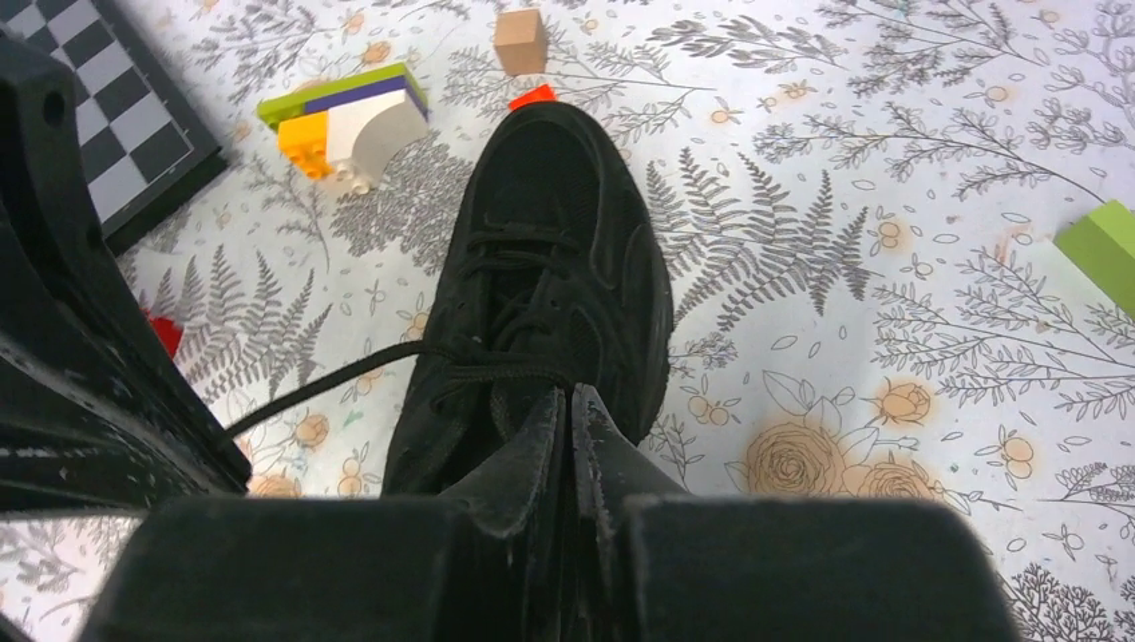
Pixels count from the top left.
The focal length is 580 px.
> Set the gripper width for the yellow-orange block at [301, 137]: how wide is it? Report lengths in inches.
1.1 inches
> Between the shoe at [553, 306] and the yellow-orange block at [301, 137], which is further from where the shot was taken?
the yellow-orange block
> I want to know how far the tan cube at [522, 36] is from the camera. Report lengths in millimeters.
329 millimeters
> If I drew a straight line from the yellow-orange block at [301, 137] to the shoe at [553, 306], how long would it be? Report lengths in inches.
8.4 inches
